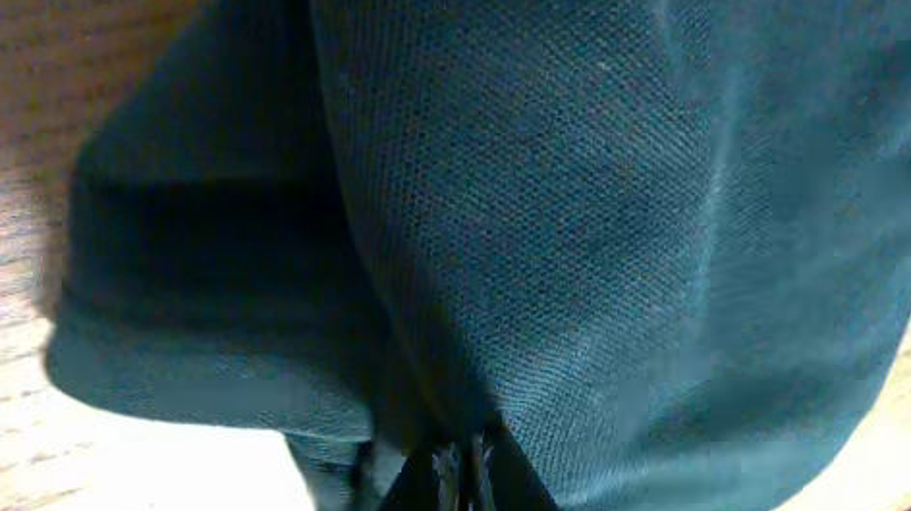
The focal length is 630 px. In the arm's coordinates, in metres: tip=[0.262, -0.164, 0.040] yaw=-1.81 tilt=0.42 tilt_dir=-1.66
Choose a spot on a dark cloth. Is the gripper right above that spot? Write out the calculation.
Dark cloth: pixel (547, 162)
Going straight down, the gripper lands at: (368, 303)
Offset right in the image ≈ 0.016 m
Offset up in the image ≈ 0.042 m
Image right, in the arm's axes = (cos(yaw), sin(yaw)) = (cos(-1.81), sin(-1.81)) = (-0.237, -0.972)
Image up, in the arm's axes = (-sin(yaw), cos(yaw)) = (0.972, -0.237)
Move = offset right × image right + offset up × image up = 0.016 × (-0.237, -0.972) + 0.042 × (0.972, -0.237) = (0.037, -0.026) m
Target = tip + move = (0.262, -0.164) + (0.037, -0.026) = (0.299, -0.190) m
Length of the move = √(0.037² + (-0.026)²) = 0.045 m
Lined up (within 0.02 m)? 0.045 ≥ 0.02, so no
